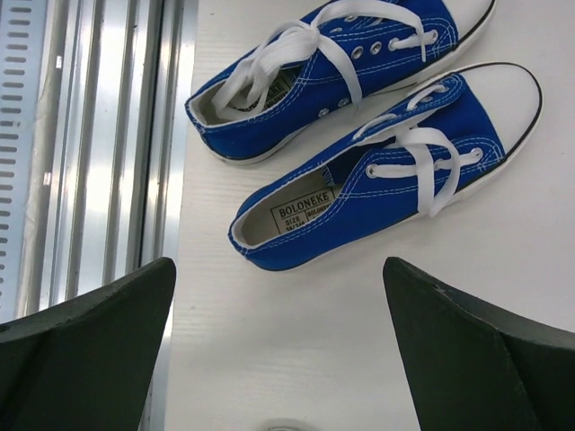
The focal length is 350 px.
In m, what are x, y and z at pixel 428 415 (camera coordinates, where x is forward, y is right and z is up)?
(0.105, 0.042, -0.059)

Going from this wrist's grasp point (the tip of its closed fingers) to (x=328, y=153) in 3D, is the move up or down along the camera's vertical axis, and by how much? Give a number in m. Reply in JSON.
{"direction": "up", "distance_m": 0.061}

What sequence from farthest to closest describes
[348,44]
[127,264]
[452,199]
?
[127,264], [452,199], [348,44]

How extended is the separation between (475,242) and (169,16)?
322 millimetres

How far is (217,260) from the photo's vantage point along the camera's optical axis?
28.7 centimetres

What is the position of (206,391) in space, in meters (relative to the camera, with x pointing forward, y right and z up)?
(0.282, -0.065, -0.140)

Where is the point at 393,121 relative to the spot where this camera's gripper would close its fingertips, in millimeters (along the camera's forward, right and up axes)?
(59, 67, 78)

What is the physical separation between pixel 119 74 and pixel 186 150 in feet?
0.287

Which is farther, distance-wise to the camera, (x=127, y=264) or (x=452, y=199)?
(x=127, y=264)

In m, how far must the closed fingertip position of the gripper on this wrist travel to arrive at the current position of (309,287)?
0.142

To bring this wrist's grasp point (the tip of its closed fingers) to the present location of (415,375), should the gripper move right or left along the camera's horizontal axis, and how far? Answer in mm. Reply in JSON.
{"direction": "right", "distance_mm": 46}

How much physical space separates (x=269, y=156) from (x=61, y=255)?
191 mm

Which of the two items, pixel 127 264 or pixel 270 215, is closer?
pixel 270 215

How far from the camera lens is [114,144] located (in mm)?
293

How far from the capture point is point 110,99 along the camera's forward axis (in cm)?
29.6

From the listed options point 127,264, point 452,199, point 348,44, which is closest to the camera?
point 348,44

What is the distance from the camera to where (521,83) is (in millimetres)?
250

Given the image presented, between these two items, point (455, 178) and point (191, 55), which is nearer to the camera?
point (455, 178)

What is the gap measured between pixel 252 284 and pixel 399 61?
7.86 inches

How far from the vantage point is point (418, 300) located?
11.3cm

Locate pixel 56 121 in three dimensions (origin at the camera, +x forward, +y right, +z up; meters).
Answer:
(0.295, -0.196, 0.082)

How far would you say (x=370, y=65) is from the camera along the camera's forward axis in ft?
0.779

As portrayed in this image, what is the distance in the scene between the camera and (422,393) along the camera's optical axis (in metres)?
0.109

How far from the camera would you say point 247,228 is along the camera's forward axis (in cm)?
22.7

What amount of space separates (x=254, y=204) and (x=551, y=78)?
273 millimetres

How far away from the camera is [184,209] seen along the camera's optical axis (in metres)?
0.290
